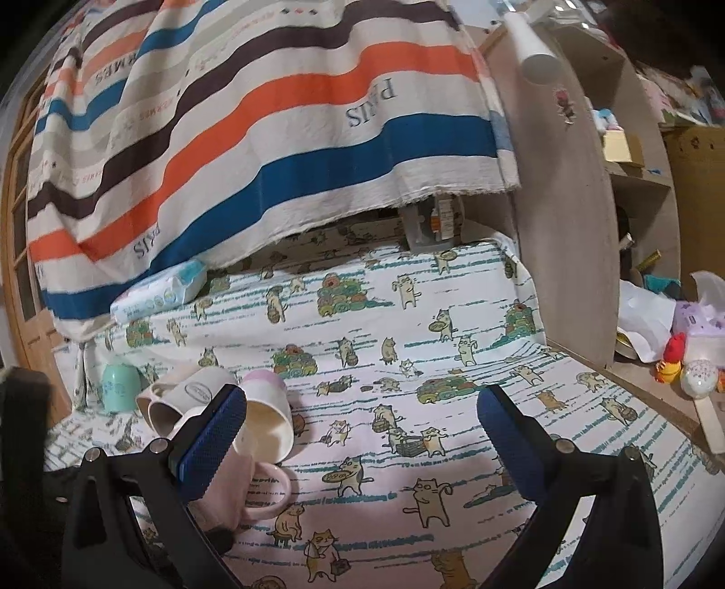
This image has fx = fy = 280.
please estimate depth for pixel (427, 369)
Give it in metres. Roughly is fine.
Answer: 0.41 m
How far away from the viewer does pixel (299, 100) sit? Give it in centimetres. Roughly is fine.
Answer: 32 cm
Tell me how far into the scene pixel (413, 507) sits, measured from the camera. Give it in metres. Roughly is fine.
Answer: 0.17 m
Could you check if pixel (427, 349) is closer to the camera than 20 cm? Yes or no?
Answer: no
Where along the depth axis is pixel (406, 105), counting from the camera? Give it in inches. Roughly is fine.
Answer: 12 in
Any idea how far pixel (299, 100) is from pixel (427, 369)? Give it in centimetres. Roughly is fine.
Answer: 46 cm
